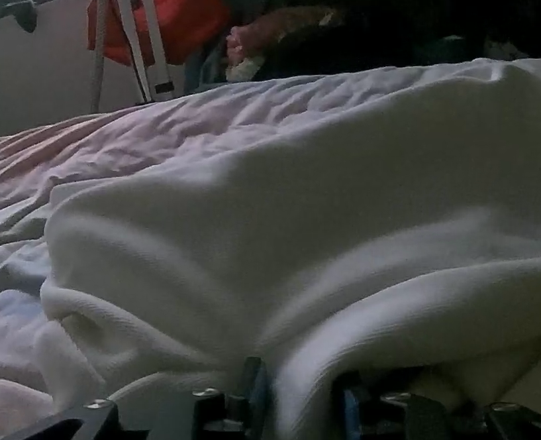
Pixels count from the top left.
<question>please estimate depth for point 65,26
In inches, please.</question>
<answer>Approx. 59.3 inches</answer>
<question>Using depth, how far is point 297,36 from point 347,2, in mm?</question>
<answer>Approx. 437 millimeters</answer>
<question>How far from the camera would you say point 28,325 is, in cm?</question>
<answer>Approx. 29.7 centimeters</answer>
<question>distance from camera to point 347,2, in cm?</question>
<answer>Approx. 154.8 centimeters</answer>
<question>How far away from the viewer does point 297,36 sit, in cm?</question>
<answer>Approx. 124.5 centimeters</answer>
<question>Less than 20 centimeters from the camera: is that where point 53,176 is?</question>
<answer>Nope</answer>
